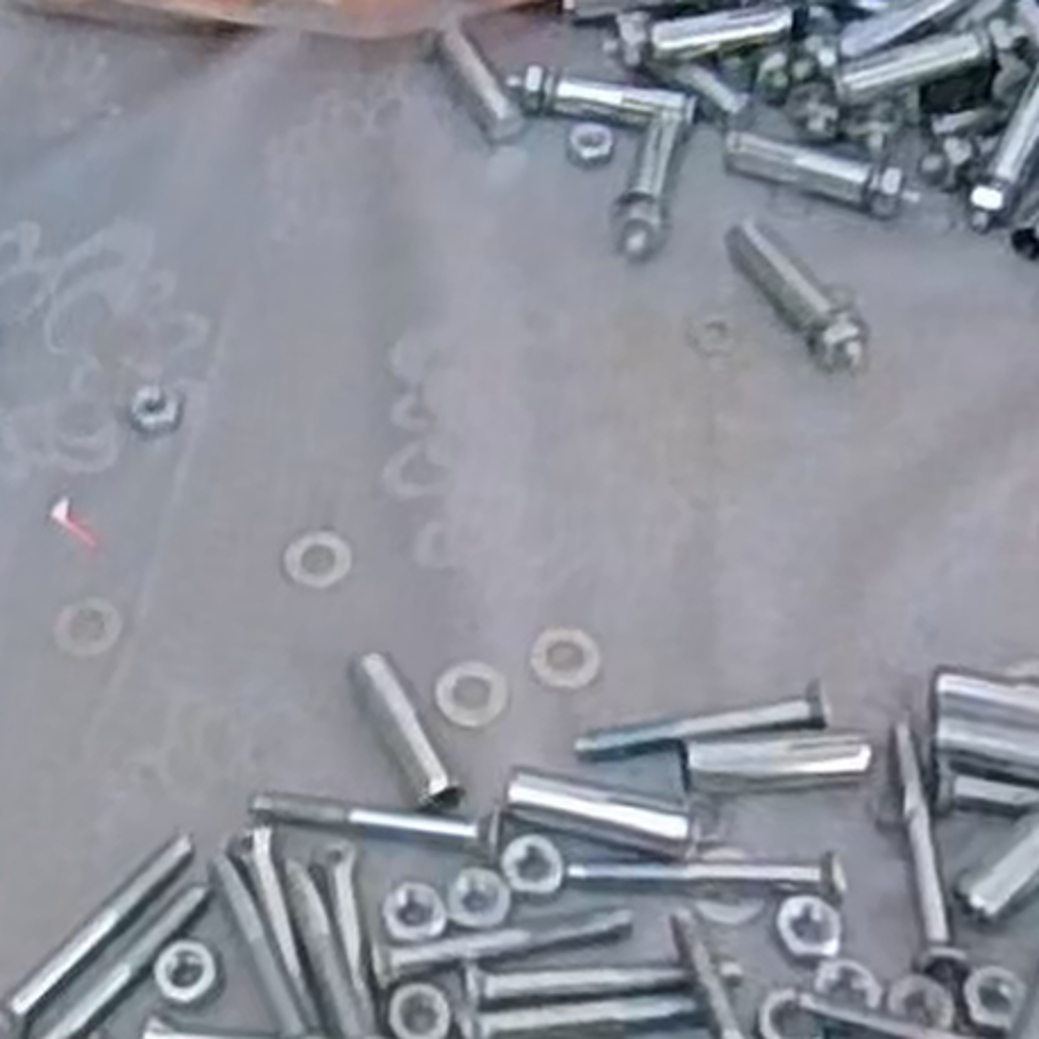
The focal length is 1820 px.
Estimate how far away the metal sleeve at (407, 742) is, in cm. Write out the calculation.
Opposite edges: (360, 654), (447, 812)
Real size: about 4.0 cm
Apparent size = sqrt((447 - 360)^2 + (812 - 654)^2) = 180 px
Distance from the camera = focal length * real size / apparent size = 1820 * 4.0 / 180 = 40.4 cm
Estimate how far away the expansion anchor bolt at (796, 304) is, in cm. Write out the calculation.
Opposite edges: (735, 222), (857, 367)
Real size: about 5.1 cm
Apparent size = sqrt((857 - 735)^2 + (367 - 222)^2) = 189 px
Distance from the camera = focal length * real size / apparent size = 1820 * 5.1 / 189 = 49.1 cm
